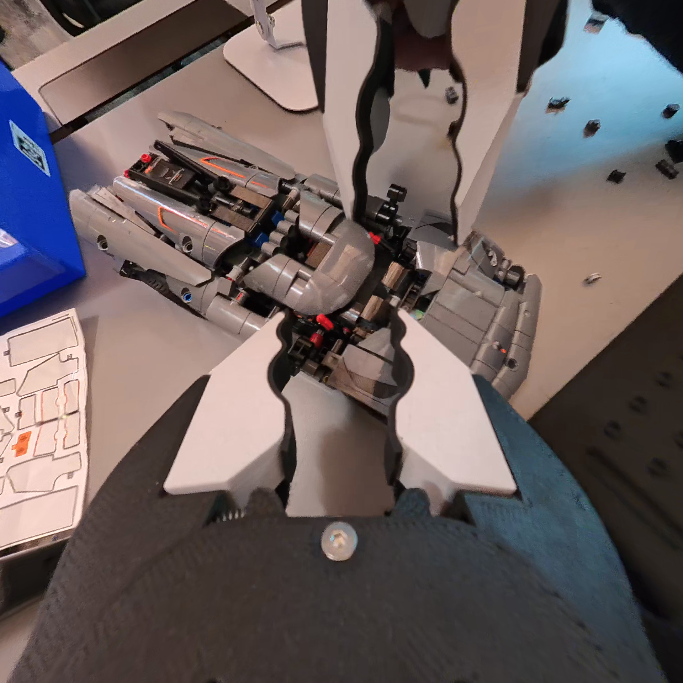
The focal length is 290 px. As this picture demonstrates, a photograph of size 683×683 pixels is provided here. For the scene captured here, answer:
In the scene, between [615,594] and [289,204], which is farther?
[289,204]

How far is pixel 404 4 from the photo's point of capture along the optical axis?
0.139 meters

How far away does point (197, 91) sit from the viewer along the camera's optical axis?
315 mm

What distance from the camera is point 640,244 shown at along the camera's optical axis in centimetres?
20.8

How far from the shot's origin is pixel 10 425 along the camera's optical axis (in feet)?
0.687

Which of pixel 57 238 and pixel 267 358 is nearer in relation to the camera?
pixel 267 358

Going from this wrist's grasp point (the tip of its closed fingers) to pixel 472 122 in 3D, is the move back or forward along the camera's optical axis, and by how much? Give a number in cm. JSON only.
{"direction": "back", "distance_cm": 2.8}

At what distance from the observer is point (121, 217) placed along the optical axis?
17.6 cm

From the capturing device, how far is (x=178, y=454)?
2.66 inches

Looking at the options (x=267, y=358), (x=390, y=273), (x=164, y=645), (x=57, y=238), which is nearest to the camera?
(x=164, y=645)

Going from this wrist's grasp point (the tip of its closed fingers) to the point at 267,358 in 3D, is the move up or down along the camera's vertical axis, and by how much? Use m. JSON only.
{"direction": "down", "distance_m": 0.021}

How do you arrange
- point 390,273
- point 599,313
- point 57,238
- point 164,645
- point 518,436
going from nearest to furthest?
1. point 164,645
2. point 518,436
3. point 390,273
4. point 599,313
5. point 57,238

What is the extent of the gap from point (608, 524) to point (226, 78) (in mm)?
495

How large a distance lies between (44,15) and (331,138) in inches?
131.08

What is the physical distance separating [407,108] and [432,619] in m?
0.357

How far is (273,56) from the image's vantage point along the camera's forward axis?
1.037 ft

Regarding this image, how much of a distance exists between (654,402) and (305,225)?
215mm

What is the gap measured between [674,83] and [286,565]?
0.450 metres

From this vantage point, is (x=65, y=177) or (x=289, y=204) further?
(x=65, y=177)

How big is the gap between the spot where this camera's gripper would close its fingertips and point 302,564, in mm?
117

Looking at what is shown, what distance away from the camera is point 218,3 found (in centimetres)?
37.0

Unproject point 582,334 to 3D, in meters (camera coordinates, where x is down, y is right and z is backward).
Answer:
(-0.005, 0.161, -0.191)

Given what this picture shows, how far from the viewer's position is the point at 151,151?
181 mm

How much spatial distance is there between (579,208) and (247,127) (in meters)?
0.309

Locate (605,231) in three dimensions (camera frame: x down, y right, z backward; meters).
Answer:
(-0.082, 0.197, -0.214)

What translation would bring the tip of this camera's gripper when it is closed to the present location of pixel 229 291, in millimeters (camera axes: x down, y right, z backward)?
(-13, -65, -13)

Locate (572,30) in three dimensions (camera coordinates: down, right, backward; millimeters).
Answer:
(-311, 231, -287)
